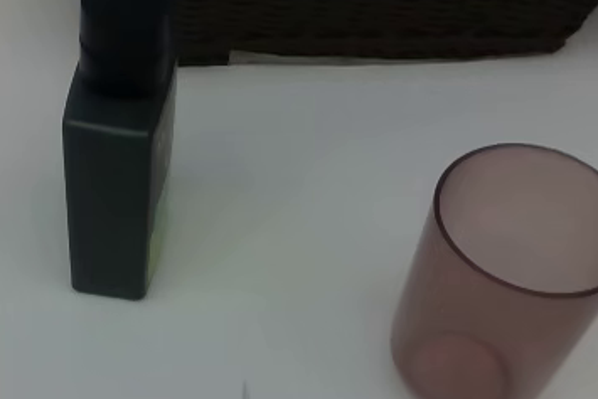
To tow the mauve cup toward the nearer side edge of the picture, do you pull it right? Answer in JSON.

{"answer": "yes"}

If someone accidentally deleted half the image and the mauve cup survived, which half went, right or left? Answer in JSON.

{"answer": "left"}

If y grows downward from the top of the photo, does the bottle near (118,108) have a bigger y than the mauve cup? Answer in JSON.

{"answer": "no"}

